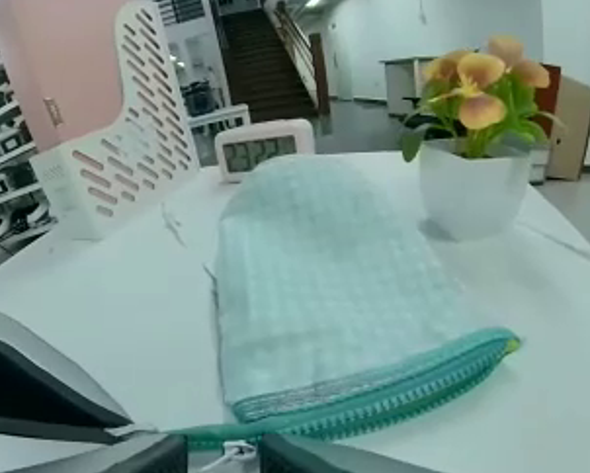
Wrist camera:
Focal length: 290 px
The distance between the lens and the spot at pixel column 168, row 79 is 43.1 cm.
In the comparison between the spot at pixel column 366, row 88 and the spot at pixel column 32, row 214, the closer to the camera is the spot at pixel column 32, row 214.
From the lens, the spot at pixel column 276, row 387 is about 10.9 cm away.
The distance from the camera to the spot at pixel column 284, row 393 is 10.7 cm.
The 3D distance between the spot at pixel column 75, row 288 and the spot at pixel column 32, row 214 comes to 320.8 cm.
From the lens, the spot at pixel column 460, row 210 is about 22.0 cm away.
